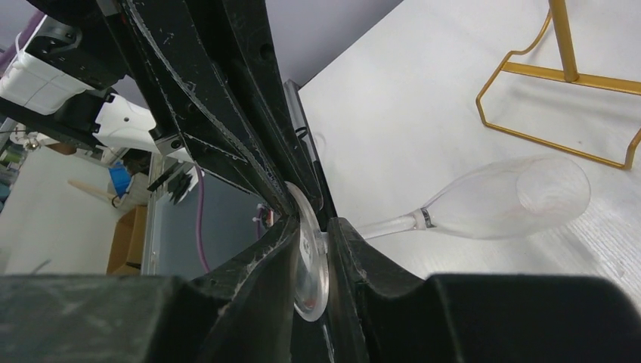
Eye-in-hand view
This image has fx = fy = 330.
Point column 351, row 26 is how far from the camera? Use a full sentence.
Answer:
The range from the camera to point column 351, row 26 is 67.7 cm.
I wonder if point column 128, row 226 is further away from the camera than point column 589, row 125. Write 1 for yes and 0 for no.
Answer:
1
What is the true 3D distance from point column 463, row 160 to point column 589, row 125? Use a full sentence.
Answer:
A straight line from point column 463, row 160 to point column 589, row 125 would be 13.0 cm long.
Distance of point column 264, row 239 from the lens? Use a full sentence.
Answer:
From the viewpoint of this photo, point column 264, row 239 is 10.6 cm away.
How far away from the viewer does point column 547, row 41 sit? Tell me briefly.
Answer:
The depth of point column 547, row 41 is 40.3 cm.
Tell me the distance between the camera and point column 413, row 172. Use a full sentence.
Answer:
From the viewpoint of this photo, point column 413, row 172 is 45.4 cm away.
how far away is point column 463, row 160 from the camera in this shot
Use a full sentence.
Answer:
The range from the camera to point column 463, row 160 is 41.5 cm.
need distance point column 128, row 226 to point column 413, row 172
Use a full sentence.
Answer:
Between point column 128, row 226 and point column 413, row 172, the distance is 258.5 cm.
